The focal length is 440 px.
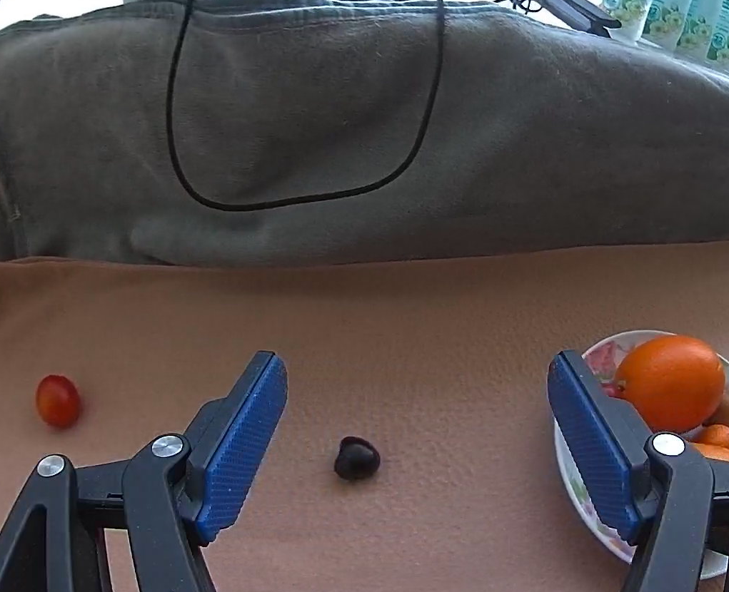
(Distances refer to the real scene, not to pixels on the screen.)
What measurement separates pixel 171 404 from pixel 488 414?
19.4 centimetres

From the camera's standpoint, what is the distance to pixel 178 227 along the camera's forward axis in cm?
30.0

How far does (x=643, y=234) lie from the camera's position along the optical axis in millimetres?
347

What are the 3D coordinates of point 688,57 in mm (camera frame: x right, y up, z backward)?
(412, 299, -387)

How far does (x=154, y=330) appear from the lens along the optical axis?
0.285 metres

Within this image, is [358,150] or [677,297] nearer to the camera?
[358,150]

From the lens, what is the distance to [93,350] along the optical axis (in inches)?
10.56

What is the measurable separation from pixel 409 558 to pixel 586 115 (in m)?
0.288

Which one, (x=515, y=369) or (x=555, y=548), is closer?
(x=555, y=548)

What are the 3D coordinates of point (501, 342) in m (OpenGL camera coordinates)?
(0.094, -0.033, -0.293)

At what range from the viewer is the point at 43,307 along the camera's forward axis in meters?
0.279

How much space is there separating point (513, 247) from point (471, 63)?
0.146 meters

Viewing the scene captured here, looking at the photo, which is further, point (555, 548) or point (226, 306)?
point (226, 306)

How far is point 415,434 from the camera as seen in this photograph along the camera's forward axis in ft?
0.810

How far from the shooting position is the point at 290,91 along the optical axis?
0.746 feet

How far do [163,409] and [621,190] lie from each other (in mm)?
365

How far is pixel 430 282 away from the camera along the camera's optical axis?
0.327 m

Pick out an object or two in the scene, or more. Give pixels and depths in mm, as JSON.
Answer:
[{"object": "dark cherry", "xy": [356, 458], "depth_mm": 221}, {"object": "red cherry tomato", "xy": [58, 400], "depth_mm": 220}, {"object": "peach cloth", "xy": [427, 310], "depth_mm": 310}]
